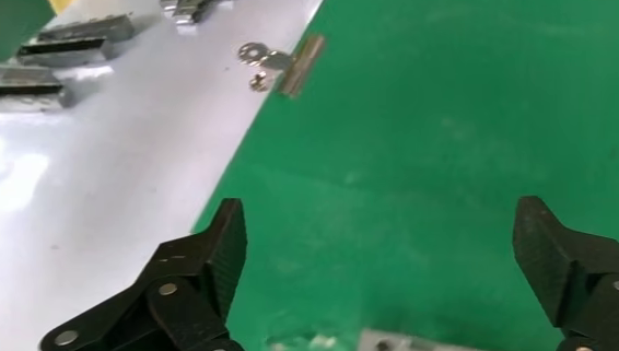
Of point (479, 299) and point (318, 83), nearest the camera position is point (479, 299).
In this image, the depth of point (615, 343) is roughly 8.5 cm.
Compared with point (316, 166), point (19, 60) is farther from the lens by 26.2 cm.
